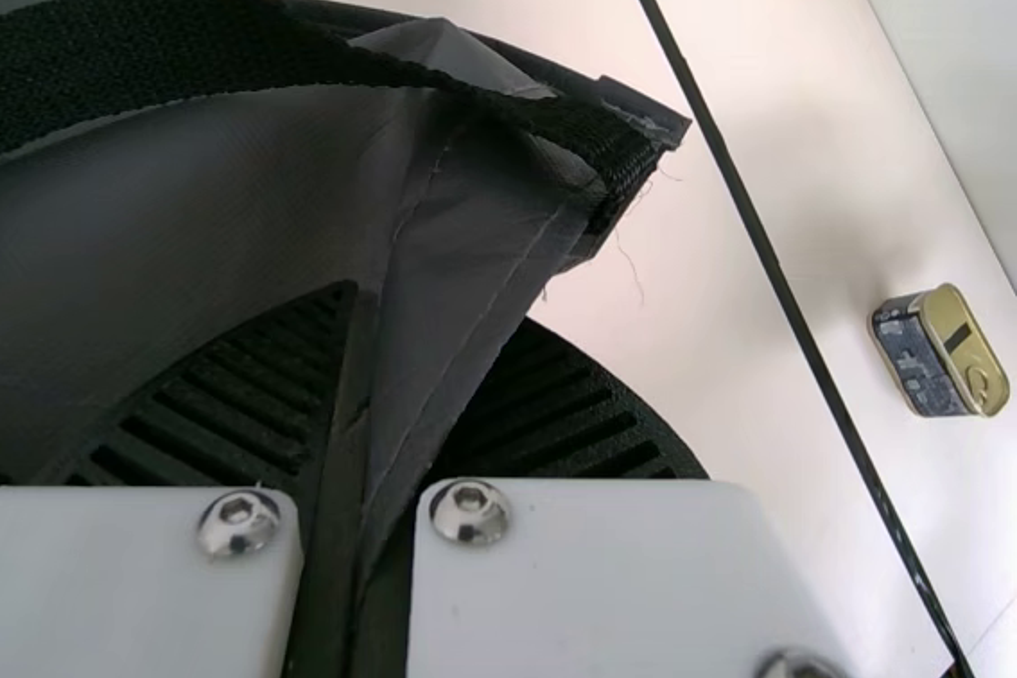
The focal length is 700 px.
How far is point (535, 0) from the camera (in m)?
0.512
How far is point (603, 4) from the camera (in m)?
0.541
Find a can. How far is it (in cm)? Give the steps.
Position in the image: (935, 350)
Opposite edges: (898, 381), (981, 335)
Size in the image = sqrt((981 - 898)^2 + (381 - 335)^2) = 95 px
Physical size: about 7.0 cm
Distance from the camera = focal length * physical size / size in the image = 700 * 7.0 / 95 = 51.6 cm
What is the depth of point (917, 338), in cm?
53.2
